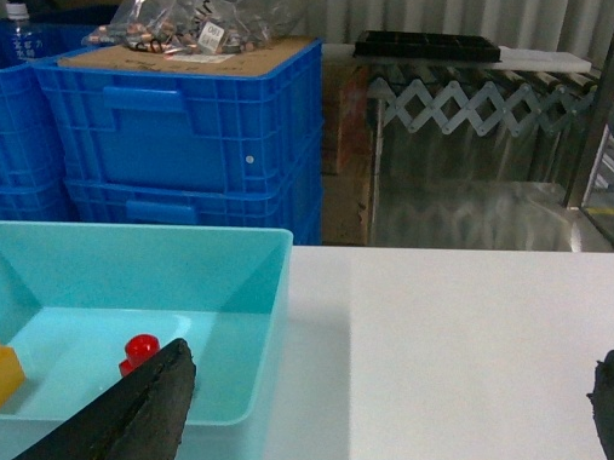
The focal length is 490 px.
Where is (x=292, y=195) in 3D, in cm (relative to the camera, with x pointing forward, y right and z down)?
(80.0, -2.3, -5.5)

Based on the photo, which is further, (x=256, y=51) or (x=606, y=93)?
(x=606, y=93)

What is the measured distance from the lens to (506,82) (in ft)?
4.884

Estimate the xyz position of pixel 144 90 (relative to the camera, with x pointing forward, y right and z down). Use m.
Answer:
(0.633, -0.201, -0.173)

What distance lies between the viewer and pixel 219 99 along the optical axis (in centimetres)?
63.4

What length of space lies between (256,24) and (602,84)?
35.00 inches

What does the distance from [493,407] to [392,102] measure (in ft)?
3.967

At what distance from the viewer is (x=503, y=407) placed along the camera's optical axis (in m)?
0.411

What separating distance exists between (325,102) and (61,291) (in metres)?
0.672

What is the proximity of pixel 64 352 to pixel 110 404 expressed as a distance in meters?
0.448

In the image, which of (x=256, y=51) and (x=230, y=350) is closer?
(x=230, y=350)

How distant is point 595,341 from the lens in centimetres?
48.7

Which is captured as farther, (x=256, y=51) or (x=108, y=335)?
(x=256, y=51)

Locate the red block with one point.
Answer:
(139, 350)

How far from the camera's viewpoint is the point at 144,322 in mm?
511

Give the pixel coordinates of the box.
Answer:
[267, 318]

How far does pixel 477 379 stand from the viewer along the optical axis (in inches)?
17.40

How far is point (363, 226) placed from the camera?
1151 millimetres

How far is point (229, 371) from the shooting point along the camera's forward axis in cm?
44.9
